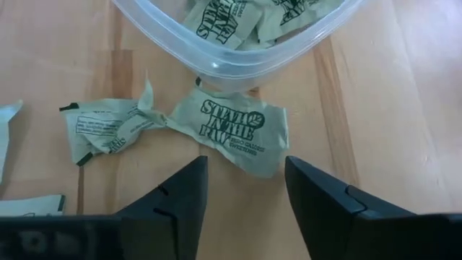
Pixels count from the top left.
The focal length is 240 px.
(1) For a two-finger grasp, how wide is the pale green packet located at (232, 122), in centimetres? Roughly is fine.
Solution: Close to 3 centimetres.
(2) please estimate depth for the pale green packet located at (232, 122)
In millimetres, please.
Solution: It's about 111 millimetres away.
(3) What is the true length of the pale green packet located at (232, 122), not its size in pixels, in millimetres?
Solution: About 55 millimetres, I think.
